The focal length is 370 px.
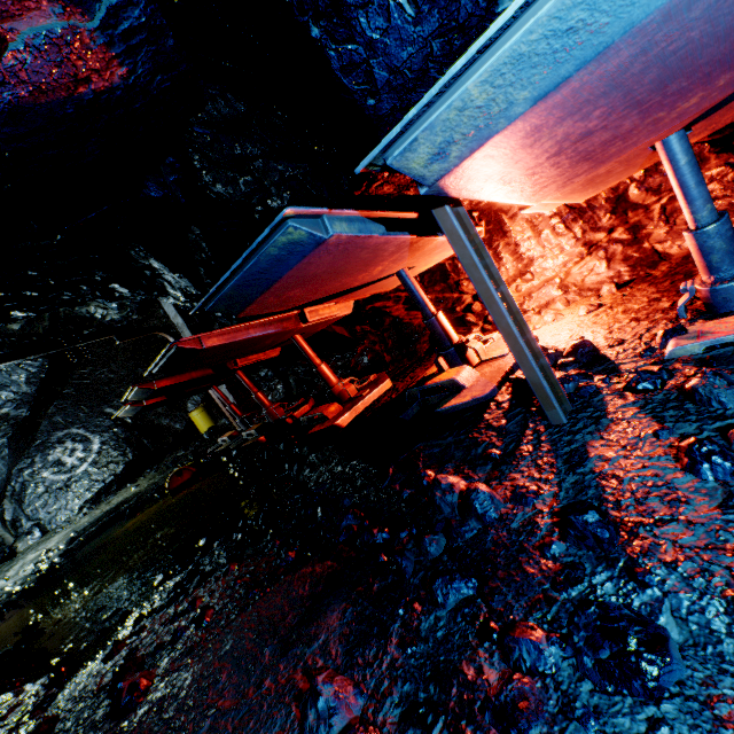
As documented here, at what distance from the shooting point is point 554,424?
108 inches

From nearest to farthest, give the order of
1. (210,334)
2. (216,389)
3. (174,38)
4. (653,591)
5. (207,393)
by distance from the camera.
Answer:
(653,591) → (174,38) → (210,334) → (216,389) → (207,393)

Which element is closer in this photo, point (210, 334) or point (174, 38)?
point (174, 38)

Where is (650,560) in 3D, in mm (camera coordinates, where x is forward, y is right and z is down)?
(1579, 1221, 831)

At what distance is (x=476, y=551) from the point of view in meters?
2.15

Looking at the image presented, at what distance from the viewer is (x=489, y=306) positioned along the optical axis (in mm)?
2549

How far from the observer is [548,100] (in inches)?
58.6

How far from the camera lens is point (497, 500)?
235cm

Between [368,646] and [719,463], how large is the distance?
197 centimetres

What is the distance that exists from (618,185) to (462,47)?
4442 millimetres

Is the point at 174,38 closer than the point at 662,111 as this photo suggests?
Yes

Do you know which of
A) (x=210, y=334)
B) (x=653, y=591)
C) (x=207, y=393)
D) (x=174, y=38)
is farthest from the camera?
(x=207, y=393)

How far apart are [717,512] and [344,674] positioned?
1.93m

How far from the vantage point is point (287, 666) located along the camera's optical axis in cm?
214

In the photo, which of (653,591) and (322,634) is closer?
(653,591)

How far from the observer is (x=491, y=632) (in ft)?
5.56

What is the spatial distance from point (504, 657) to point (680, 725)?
1.92ft

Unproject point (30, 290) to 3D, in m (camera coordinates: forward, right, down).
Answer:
(3.73, -3.42, -0.77)

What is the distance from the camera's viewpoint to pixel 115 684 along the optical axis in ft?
9.04

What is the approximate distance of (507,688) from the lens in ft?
4.74

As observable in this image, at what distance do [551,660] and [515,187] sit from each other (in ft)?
8.20

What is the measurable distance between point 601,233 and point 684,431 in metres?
3.93

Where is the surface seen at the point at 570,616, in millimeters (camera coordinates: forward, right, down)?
(1582, 878, 1075)
